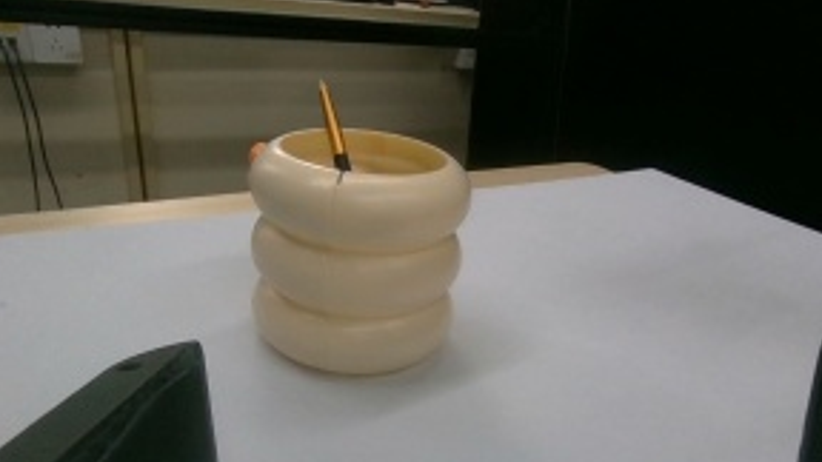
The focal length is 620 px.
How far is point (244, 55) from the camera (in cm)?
146.2
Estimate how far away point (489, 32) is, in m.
1.396
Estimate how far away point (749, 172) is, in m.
1.119
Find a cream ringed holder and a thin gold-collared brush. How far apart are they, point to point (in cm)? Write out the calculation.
Cream ringed holder: at (361, 252), depth ~ 26.6 cm
Thin gold-collared brush: at (332, 129), depth ~ 30.9 cm
Gap across the image ~ 7.0 cm
Depth gap = 30.9 - 26.6 = 4.3 cm
Straight-line distance = sqrt(gap across the image**2 + depth gap**2) = sqrt(7.0**2 + 4.3**2) = 8.2 cm
